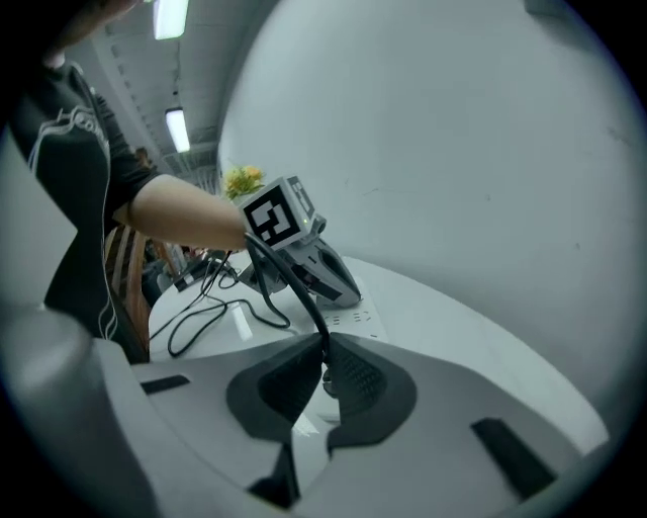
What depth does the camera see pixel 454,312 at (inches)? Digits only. 8.3
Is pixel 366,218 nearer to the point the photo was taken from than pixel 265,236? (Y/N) N
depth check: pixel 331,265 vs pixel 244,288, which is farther pixel 244,288
